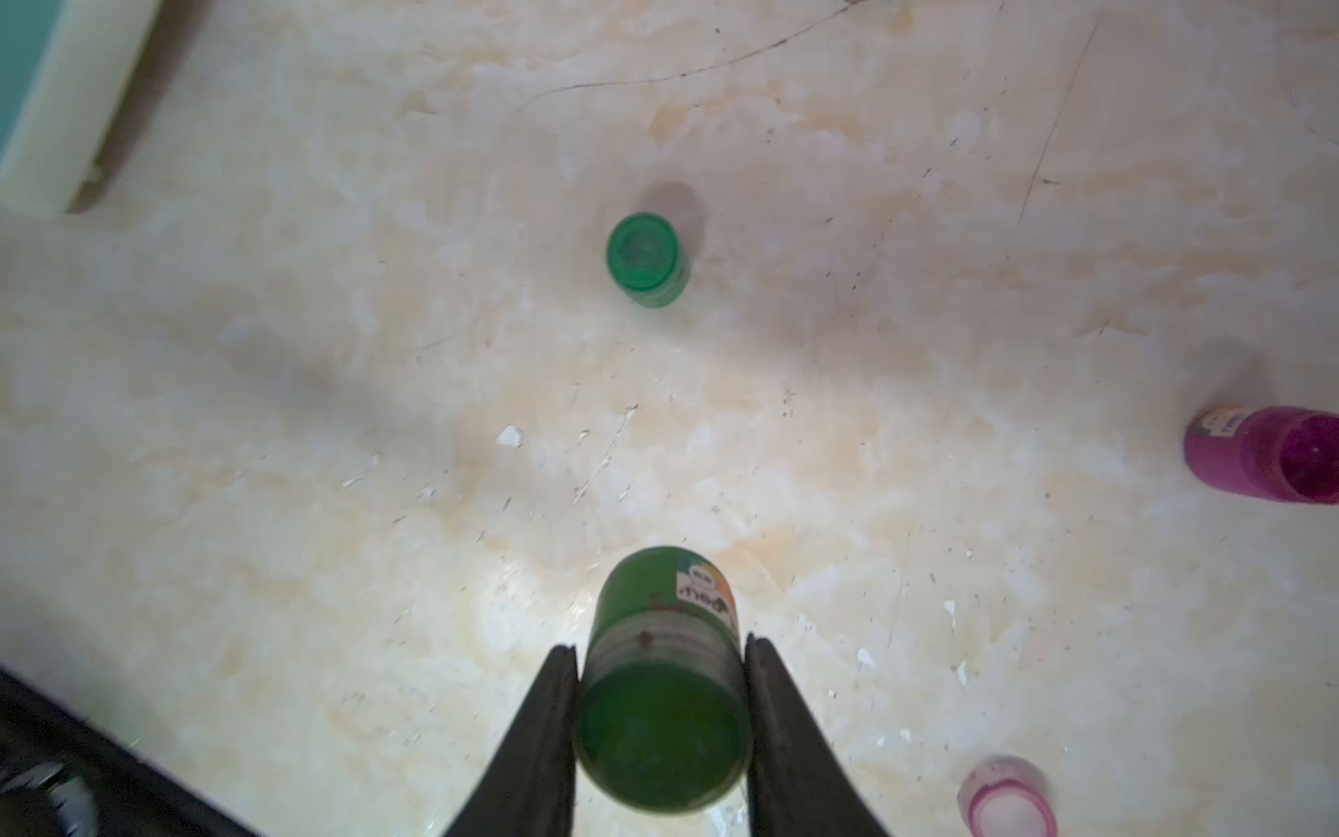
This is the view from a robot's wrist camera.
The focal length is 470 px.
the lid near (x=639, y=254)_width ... 3.1 cm
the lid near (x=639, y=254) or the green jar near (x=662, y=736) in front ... The green jar
